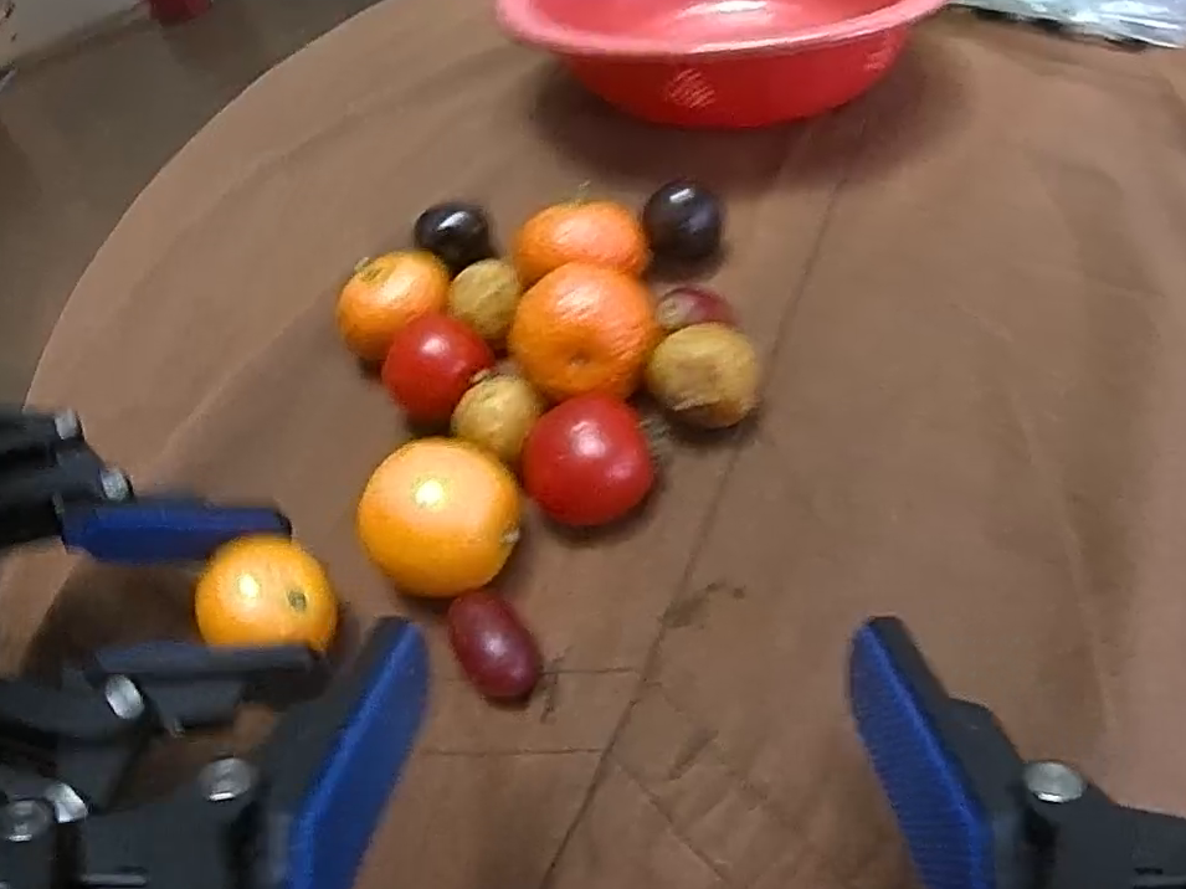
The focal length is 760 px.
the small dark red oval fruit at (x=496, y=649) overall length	1.1 inches.
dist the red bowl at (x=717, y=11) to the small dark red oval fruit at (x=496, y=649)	12.9 inches.
